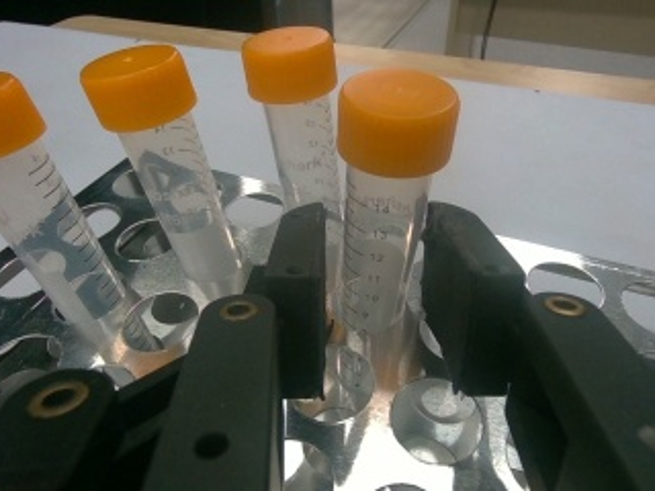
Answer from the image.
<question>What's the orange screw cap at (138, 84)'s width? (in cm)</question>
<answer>1.9</answer>
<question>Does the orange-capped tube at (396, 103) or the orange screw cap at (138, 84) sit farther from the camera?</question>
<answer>orange screw cap</answer>
